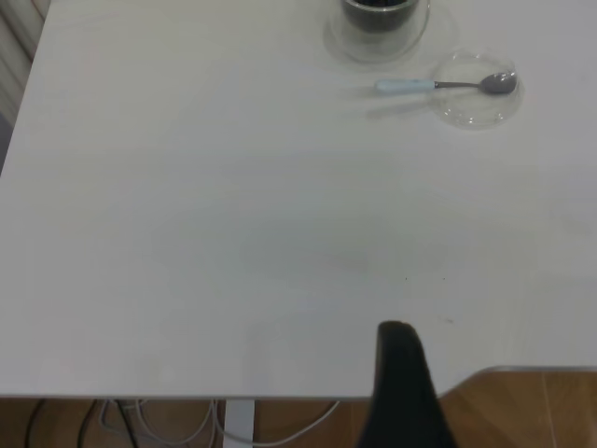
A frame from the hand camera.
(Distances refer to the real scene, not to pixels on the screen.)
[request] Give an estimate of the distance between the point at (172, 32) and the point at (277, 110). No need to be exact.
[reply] 16 centimetres
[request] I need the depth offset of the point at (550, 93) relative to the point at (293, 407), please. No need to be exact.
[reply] -57 centimetres
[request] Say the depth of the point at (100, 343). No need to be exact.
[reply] 47 centimetres
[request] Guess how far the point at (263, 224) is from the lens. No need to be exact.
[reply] 51 centimetres
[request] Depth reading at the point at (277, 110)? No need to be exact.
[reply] 56 centimetres
